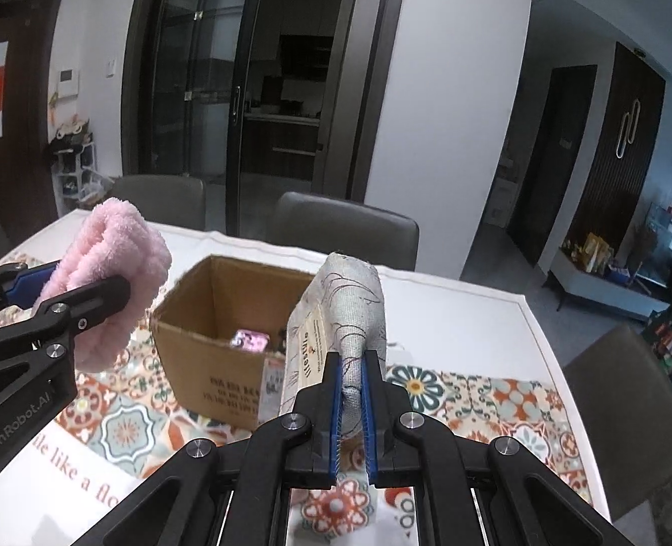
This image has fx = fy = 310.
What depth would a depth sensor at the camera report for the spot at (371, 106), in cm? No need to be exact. 124 cm.
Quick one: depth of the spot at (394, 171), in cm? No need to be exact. 138 cm.
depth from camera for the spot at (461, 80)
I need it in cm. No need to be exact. 109 cm.
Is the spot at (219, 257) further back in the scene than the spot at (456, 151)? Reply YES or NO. NO.
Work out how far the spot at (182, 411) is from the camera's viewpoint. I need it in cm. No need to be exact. 34 cm.
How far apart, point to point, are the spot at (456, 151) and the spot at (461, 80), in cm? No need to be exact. 34 cm.
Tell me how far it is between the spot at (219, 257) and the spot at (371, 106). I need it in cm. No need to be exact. 116 cm.
